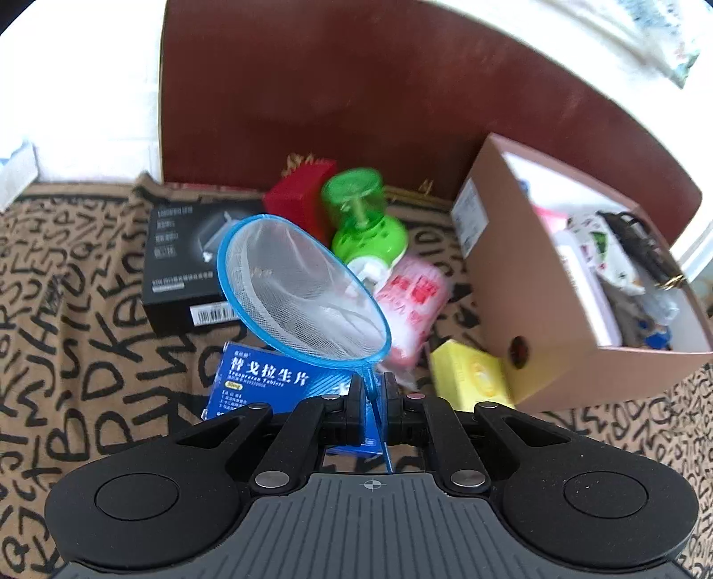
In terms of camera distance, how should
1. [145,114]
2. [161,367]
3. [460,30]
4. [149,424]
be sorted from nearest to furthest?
[149,424] < [161,367] < [460,30] < [145,114]

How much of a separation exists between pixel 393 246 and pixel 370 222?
25 mm

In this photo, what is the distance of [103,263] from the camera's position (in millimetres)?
223

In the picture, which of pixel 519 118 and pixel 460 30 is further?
pixel 519 118

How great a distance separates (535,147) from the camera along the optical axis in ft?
1.099

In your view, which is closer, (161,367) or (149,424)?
(149,424)

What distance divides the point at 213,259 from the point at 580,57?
1.496 feet

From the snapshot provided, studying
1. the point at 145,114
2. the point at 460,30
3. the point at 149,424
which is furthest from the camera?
the point at 145,114

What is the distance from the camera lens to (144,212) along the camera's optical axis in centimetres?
26.7

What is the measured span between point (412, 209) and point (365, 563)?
15.21 inches

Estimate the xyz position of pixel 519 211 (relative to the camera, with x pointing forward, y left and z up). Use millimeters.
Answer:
(258, -128, 79)

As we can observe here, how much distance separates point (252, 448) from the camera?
77 mm

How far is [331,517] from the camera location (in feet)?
0.163

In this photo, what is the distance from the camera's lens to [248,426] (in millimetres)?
81

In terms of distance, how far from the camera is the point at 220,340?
225 millimetres

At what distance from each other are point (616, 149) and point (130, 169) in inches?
25.43

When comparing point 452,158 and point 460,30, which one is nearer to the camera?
point 460,30

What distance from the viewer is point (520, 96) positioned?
28.8 cm

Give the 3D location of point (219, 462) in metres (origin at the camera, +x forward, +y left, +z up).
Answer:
(0.063, 0.033, -0.035)

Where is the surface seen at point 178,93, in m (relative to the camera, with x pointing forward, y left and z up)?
(0.259, 0.205, 0.224)

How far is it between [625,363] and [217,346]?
0.299m

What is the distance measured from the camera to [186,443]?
7.2 centimetres

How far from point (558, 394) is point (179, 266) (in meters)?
0.298
